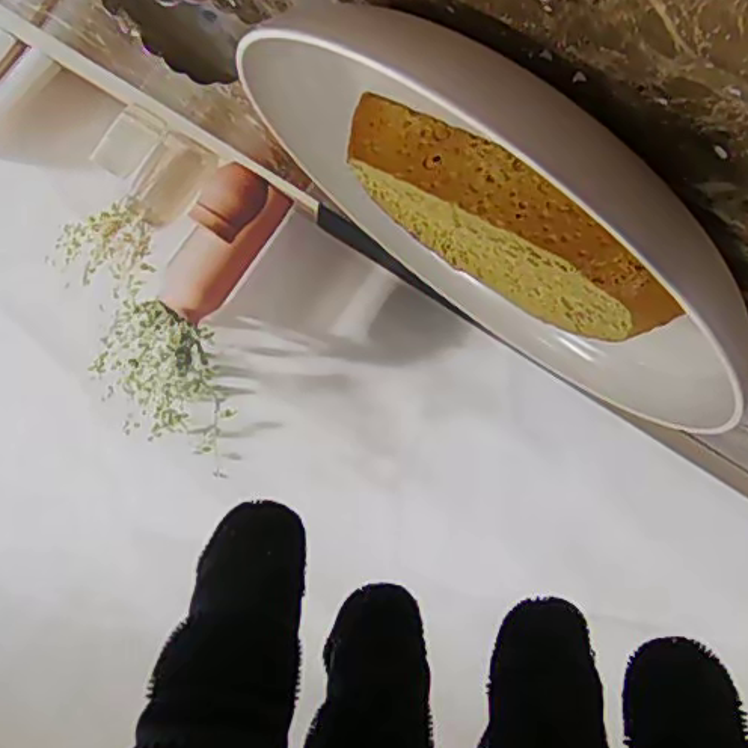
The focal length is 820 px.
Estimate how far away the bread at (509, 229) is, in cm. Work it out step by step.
Real size ≈ 15.1 cm
Edge pixels: (353, 118), (649, 329)
Apparent size = √((649 - 353)² + (329 - 118)²) = 364 px
Distance from the camera = focal length × real size / apparent size = 820 × 15.1 / 364 = 34.0 cm
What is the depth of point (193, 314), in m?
0.86
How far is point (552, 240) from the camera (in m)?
0.32
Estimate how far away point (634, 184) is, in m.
0.25
